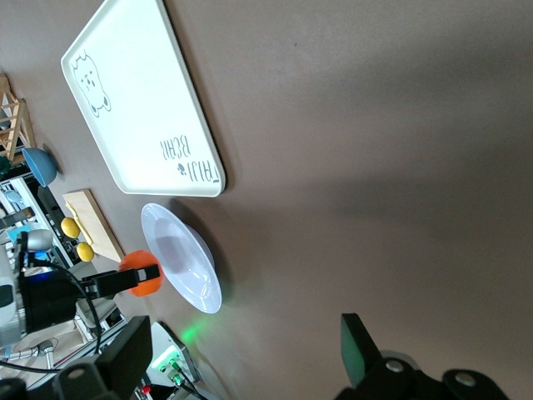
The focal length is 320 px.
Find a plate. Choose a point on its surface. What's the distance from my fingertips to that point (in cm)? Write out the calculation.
Where the fingertips would meet: at (247, 318), depth ≈ 16.4 cm
Plate: at (181, 252), depth ≈ 59.8 cm
Forward = object depth - fingertip depth = 59.8 - 16.4 = 43.4 cm
Right of the fingertips ≈ -15.0 cm
Down from the fingertips ≈ 3.4 cm
Distance = √(forward² + right² + down²) = √(43.4² + (-15.0)² + 3.4²) = 46.0 cm
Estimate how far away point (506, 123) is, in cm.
18.5
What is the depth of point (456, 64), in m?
0.19
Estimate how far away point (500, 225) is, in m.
0.21
